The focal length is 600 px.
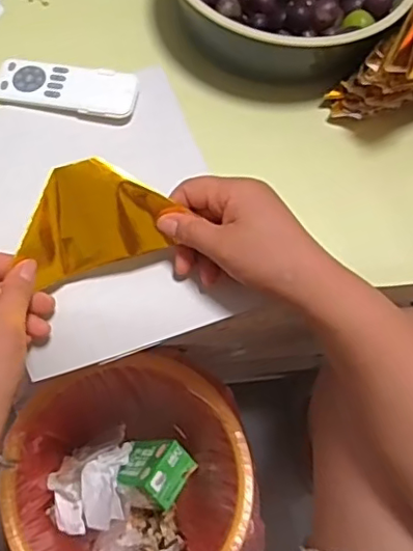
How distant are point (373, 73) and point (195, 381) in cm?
36.0

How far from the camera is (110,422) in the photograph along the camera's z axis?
0.72 meters

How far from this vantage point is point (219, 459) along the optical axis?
66.8cm

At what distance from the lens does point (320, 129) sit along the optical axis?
0.53 m

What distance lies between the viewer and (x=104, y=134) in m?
0.51

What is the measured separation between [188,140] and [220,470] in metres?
0.36

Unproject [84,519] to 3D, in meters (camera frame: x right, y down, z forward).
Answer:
(-0.137, 0.270, 0.677)

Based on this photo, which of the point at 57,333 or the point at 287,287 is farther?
the point at 57,333

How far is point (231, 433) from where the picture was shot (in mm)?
649

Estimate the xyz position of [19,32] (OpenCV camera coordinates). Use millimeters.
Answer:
(-179, -233, 542)

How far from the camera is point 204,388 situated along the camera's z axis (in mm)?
657

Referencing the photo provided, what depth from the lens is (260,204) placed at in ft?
1.32

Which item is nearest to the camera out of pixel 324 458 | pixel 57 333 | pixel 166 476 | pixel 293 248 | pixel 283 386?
pixel 293 248

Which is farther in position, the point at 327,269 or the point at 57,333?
the point at 57,333

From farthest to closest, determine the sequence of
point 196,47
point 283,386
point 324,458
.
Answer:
1. point 283,386
2. point 196,47
3. point 324,458

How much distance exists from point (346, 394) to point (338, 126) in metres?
0.23

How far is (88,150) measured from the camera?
19.91 inches

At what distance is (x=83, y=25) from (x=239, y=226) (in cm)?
29.5

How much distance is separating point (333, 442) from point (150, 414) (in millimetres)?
287

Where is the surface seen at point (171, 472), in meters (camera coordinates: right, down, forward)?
(-0.040, 0.216, 0.676)

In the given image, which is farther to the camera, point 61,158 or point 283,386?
point 283,386

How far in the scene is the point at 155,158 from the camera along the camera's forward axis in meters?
0.51

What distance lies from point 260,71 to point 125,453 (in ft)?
1.49
